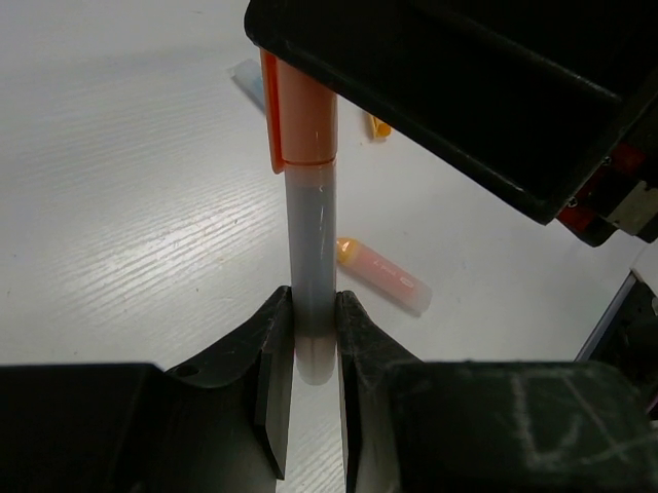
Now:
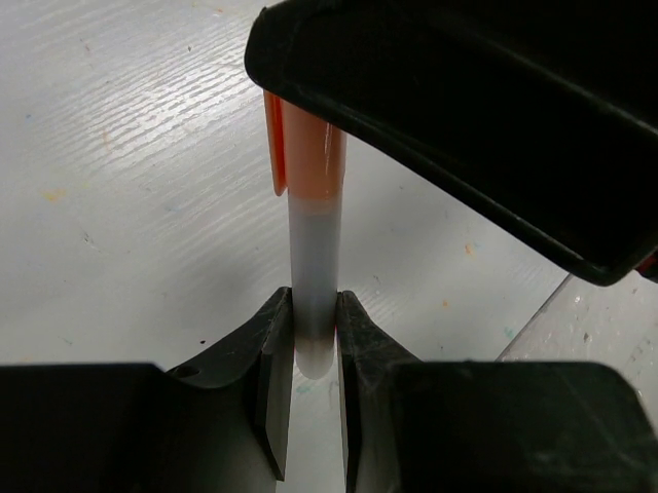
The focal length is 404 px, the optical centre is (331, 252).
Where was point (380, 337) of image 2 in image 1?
on the gripper
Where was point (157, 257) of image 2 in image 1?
hidden
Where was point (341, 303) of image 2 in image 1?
on the gripper
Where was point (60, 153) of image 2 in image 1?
hidden
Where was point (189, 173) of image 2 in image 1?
hidden
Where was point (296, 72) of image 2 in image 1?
moved
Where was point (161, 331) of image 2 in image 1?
out of view
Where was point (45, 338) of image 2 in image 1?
out of view
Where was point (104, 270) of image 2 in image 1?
hidden
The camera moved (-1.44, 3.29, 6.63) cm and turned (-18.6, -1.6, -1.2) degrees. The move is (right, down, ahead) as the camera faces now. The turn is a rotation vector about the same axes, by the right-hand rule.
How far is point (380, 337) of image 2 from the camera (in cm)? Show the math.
In image 1: it moves with the camera, so can't triangulate
Depth ≈ 9.5 cm
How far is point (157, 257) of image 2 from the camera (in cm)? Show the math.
In image 1: hidden, so can't triangulate
Depth ≈ 17.6 cm
